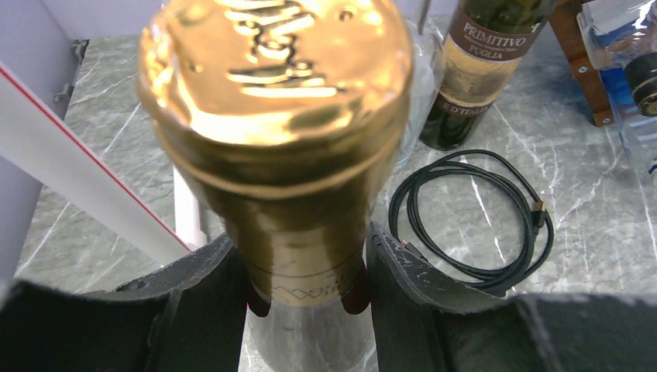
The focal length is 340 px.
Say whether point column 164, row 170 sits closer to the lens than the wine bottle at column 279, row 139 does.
Nope.
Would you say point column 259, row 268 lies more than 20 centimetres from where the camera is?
Nope.
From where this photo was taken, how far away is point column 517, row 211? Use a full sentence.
Point column 517, row 211 appears at a camera distance of 38.0 centimetres.
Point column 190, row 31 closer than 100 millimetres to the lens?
Yep.
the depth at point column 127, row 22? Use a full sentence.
Along the camera's viewing axis, point column 127, row 22 is 49.6 centimetres out.
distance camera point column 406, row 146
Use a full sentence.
The camera sees point column 406, row 146 at a depth of 39.3 centimetres.
